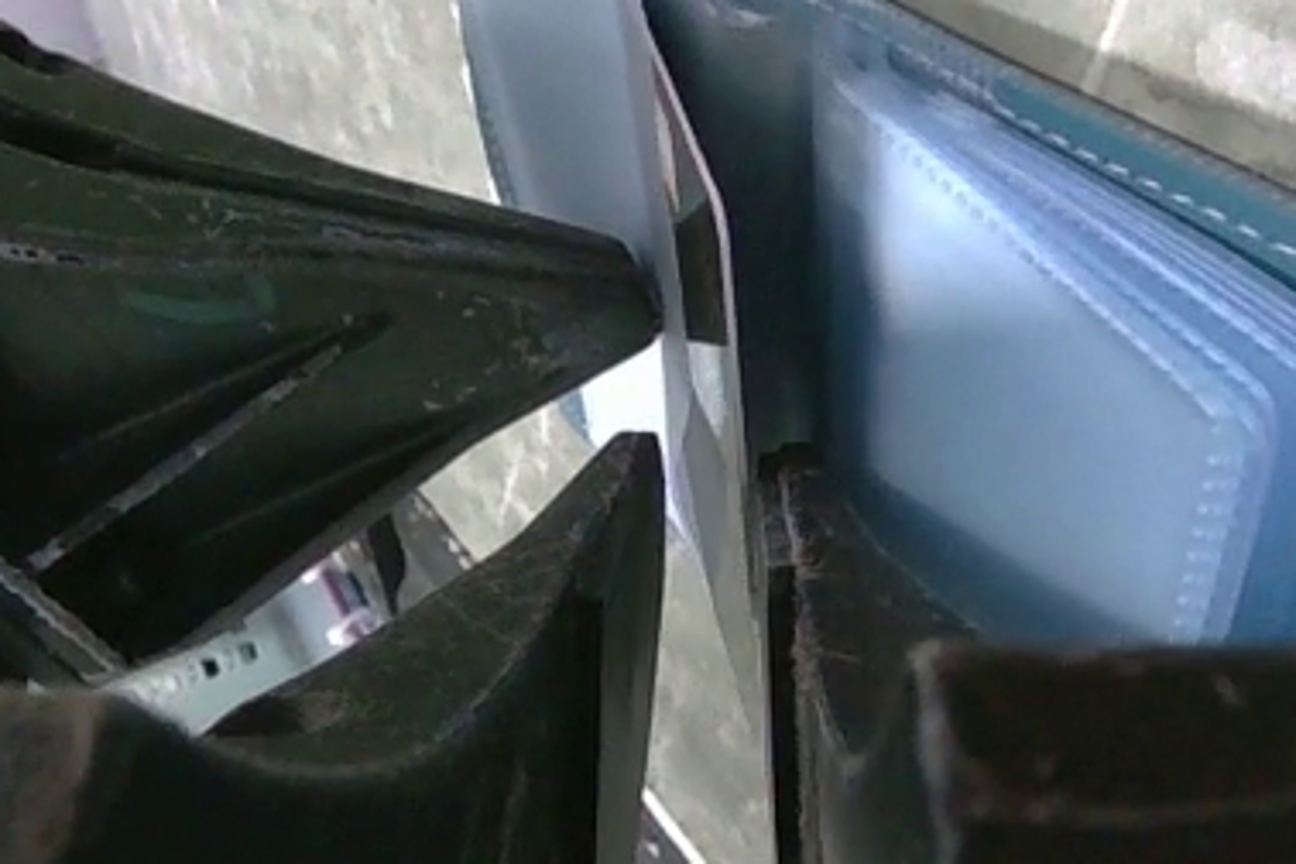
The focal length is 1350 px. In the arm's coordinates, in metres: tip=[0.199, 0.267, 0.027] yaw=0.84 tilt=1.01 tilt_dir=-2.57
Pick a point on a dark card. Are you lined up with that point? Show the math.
Dark card: pixel (701, 255)
Spot straight below the gripper: (736, 447)
Offset right in the image ≈ -0.008 m
Offset up in the image ≈ 0.021 m
Image right, in the arm's axes = (cos(yaw), sin(yaw)) = (cos(0.84), sin(0.84)) = (0.667, 0.745)
Image up, in the arm's axes = (-sin(yaw), cos(yaw)) = (-0.745, 0.667)
Move = offset right × image right + offset up × image up = -0.008 × (0.667, 0.745) + 0.021 × (-0.745, 0.667) = (-0.021, 0.008) m
Target = tip + move = (0.199, 0.267) + (-0.021, 0.008) = (0.178, 0.275) m
Distance to move = √((-0.021)² + 0.008²) = 0.022 m
Lined up (within 0.02 m)? 0.022 ≥ 0.02, so no
